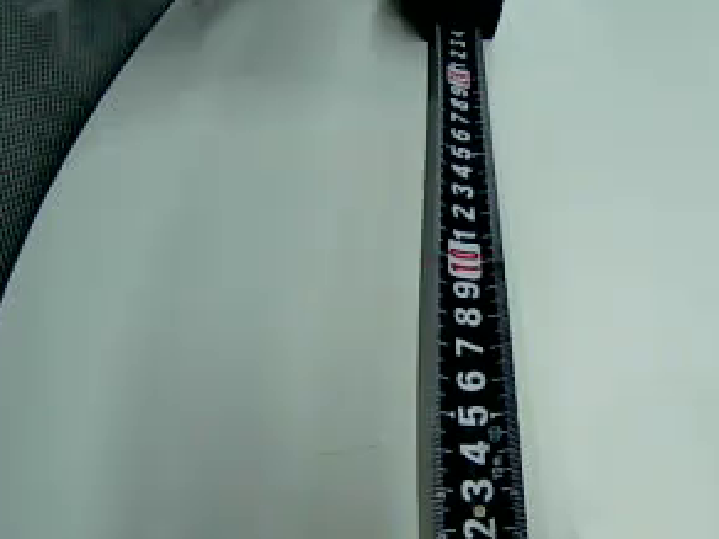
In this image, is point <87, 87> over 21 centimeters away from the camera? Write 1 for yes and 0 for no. 1
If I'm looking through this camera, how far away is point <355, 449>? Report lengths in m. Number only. 0.143
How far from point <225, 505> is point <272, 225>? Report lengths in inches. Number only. 4.0
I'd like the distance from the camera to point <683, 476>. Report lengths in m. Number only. 0.118
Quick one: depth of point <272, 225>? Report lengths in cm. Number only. 19.6
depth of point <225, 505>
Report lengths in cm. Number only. 14.0
